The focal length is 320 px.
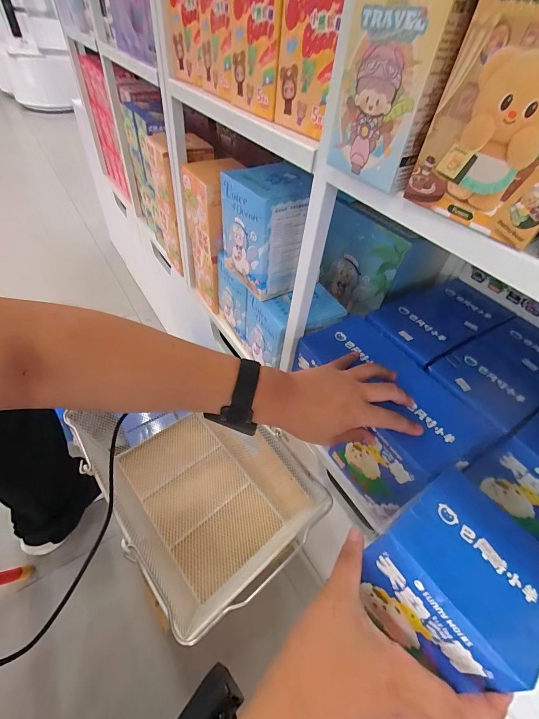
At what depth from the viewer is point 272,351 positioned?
0.536 meters

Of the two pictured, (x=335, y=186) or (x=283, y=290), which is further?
(x=283, y=290)

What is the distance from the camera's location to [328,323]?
20.28 inches

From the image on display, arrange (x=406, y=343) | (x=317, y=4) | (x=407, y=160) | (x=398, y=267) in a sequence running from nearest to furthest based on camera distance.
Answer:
(x=407, y=160) < (x=317, y=4) < (x=406, y=343) < (x=398, y=267)

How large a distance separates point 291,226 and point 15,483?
709 millimetres

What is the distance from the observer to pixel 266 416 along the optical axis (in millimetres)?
355

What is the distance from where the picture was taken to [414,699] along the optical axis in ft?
0.786

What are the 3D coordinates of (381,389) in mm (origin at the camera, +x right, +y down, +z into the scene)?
(135, 36, 382)

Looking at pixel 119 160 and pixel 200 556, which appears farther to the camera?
pixel 119 160

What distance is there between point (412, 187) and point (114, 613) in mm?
917

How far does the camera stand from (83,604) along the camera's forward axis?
681mm

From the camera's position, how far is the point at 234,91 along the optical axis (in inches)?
15.90

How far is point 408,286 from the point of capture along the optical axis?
607 mm

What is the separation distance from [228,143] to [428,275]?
67.5cm

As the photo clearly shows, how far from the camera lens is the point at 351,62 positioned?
9.02 inches

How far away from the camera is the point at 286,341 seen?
0.476 meters

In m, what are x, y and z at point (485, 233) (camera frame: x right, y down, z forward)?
(0.144, -0.084, 0.211)

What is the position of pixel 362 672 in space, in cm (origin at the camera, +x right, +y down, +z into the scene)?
(7.3, 24.4, 24.8)

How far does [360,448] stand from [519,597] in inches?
8.40

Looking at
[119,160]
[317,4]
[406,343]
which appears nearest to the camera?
[317,4]

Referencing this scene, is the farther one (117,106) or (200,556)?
(117,106)

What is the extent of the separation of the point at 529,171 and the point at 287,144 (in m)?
0.244

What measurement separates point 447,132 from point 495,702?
1.333 ft
